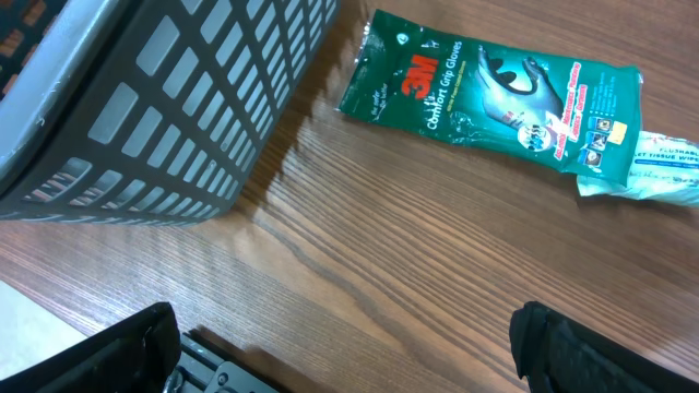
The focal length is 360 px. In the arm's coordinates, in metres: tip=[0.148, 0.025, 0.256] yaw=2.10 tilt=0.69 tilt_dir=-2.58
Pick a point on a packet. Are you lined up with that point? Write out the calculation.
Packet: at (540, 107)
Spot straight below the gripper: (355, 293)
Error right in the image ~ 0.195 m
Error up in the image ~ 0.191 m
Image right, in the arm's axes = (cos(yaw), sin(yaw)) = (cos(2.10), sin(2.10)) = (-0.505, 0.863)
Image up, in the arm's axes = (-sin(yaw), cos(yaw)) = (-0.863, -0.505)
Move = error right * image right + error up * image up = 0.195 * (-0.505, 0.863) + 0.191 * (-0.863, -0.505) = (-0.263, 0.072) m
Goal = tip + move = (0.148, 0.025) + (-0.263, 0.072) = (-0.115, 0.097) m
Length of the move = sqrt((-0.263)**2 + 0.072**2) = 0.273 m
Lined up (within 0.02 m)? 0.273 >= 0.02, so no
